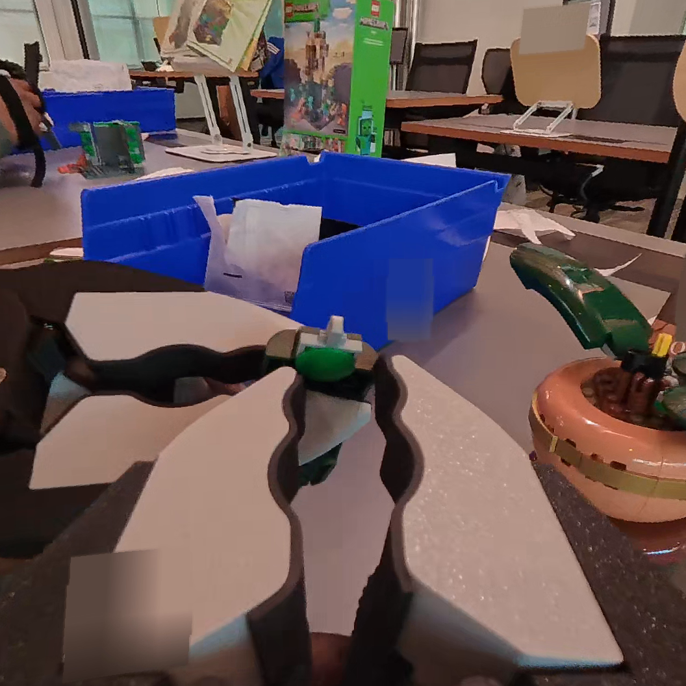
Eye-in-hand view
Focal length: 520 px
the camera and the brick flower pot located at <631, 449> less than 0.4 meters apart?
Yep
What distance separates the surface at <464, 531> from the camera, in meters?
Approximately 0.08 meters
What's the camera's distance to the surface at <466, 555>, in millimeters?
Approximately 72 millimeters
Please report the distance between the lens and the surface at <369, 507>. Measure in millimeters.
Approximately 249 millimeters
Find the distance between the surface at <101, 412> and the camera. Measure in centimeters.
Approximately 14 centimeters
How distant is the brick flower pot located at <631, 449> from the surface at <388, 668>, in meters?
Approximately 0.12 meters
